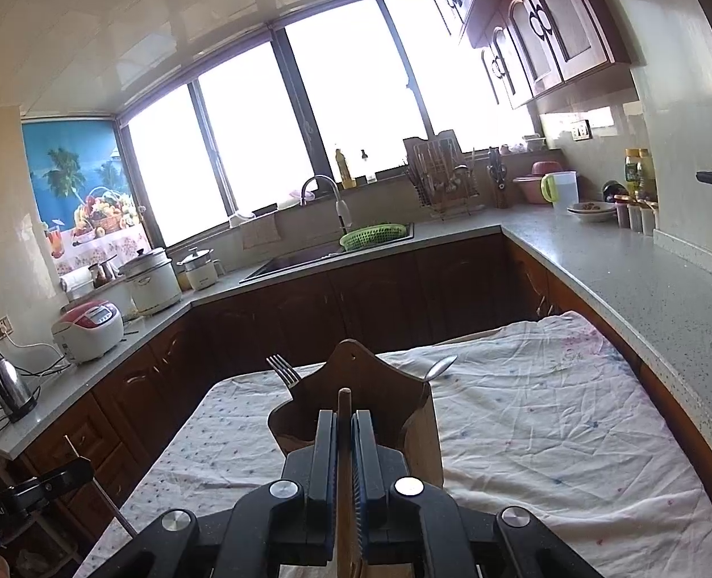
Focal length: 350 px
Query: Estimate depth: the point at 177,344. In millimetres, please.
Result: Somewhere near 1299 mm.
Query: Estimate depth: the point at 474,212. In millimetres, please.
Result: Somewhere near 1503 mm.
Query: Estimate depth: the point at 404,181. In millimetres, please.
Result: Somewhere near 1653 mm.
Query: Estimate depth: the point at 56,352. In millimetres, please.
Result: Somewhere near 1105 mm.
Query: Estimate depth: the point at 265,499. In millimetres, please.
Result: Somewhere near 69 mm.
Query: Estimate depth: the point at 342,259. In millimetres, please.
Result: Somewhere near 1296 mm.
